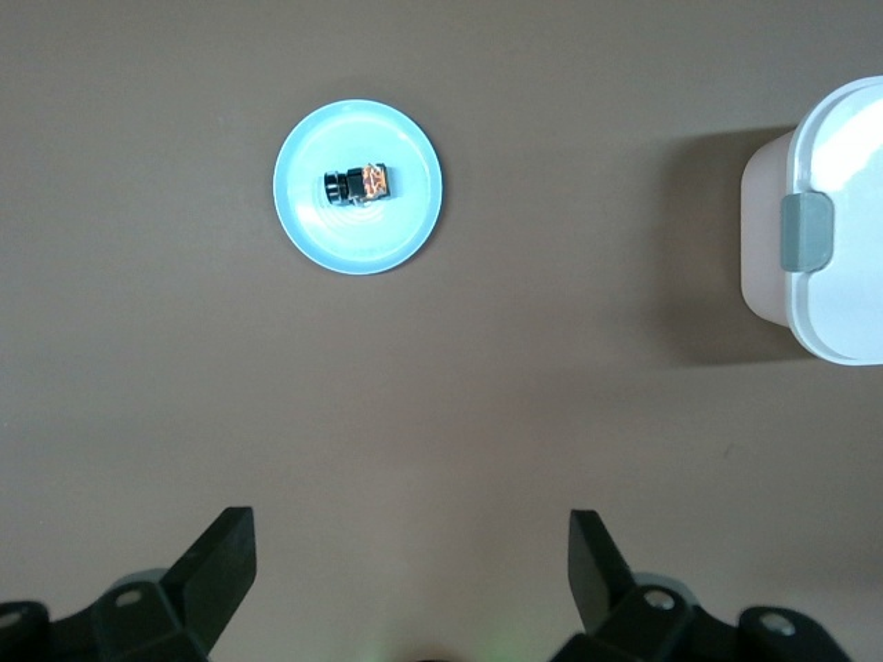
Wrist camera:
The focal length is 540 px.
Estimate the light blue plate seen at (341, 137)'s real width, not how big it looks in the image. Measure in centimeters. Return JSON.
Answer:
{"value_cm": 18.5}
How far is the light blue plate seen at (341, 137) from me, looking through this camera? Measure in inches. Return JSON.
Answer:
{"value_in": 23.0}
